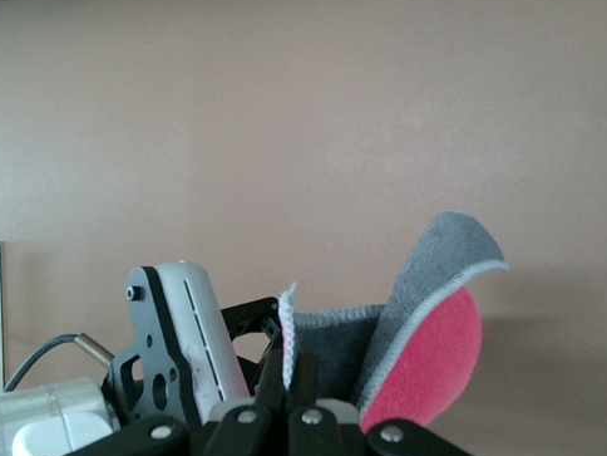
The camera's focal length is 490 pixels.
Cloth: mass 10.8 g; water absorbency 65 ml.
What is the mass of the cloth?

The cloth has a mass of 10.8 g.

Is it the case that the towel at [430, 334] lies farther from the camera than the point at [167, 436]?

yes

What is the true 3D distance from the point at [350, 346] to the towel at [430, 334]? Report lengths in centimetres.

about 4.2 cm

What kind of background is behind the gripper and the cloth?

A plain beige surface

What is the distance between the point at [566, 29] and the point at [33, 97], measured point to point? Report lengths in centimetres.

about 74.3 cm

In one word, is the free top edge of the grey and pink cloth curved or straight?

Curved

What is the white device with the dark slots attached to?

A black bracket

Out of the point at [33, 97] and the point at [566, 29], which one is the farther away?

the point at [33, 97]

